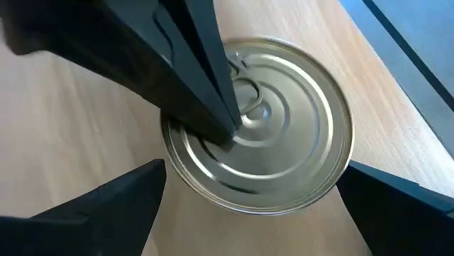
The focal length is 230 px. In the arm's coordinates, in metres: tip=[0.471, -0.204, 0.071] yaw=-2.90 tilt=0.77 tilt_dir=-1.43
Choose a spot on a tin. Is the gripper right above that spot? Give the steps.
Tin: pixel (265, 174)
Spot straight below the gripper: (252, 167)
Offset right in the image ≈ 0.005 m
Offset up in the image ≈ -0.005 m
Image right, in the arm's axes = (cos(yaw), sin(yaw)) = (cos(-2.90), sin(-2.90)) = (-0.971, -0.239)
Image up, in the arm's axes = (-sin(yaw), cos(yaw)) = (0.239, -0.971)
Move = offset right · image right + offset up · image up = 0.005 · (-0.971, -0.239) + (-0.005) · (0.239, -0.971) = (-0.006, 0.004) m
New position = tip + move = (0.471, -0.204) + (-0.006, 0.004) = (0.465, -0.200) m
Distance to move = √((-0.006)² + 0.004²) = 0.007 m
Lined up (within 0.02 m)? 0.007 < 0.02, so yes
